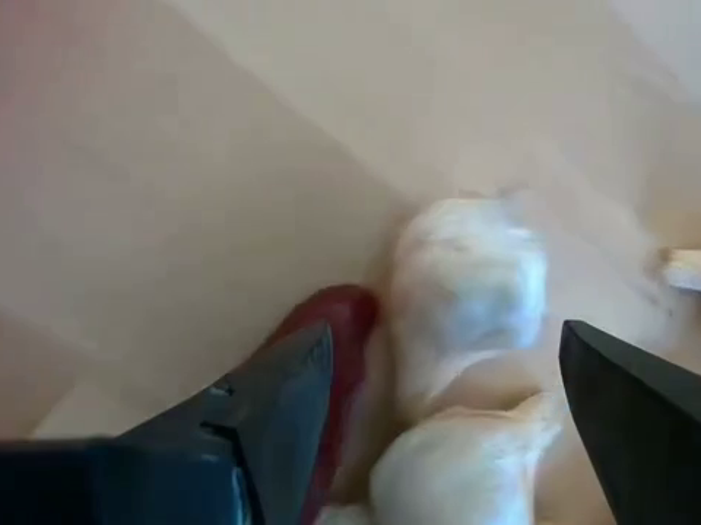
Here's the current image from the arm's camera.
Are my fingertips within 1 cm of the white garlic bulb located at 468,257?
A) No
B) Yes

A) No

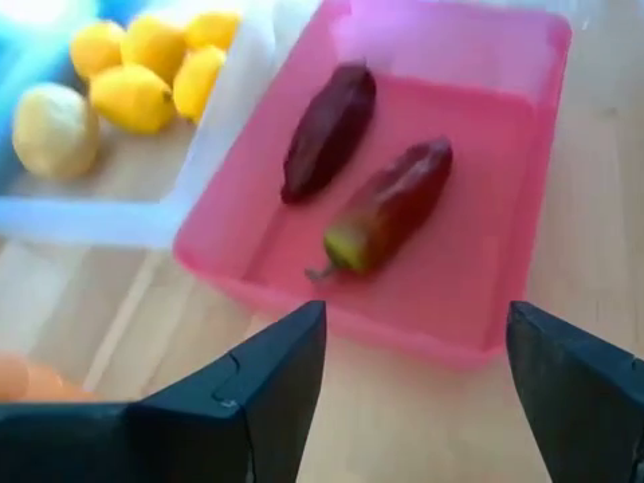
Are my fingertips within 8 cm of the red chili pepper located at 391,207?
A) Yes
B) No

B) No

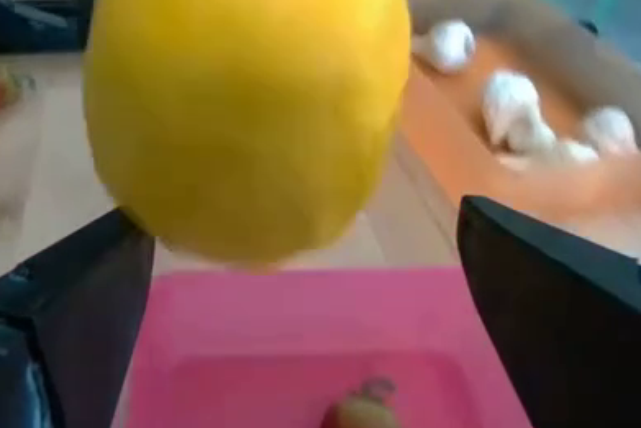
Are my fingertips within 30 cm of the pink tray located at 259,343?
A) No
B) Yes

B) Yes

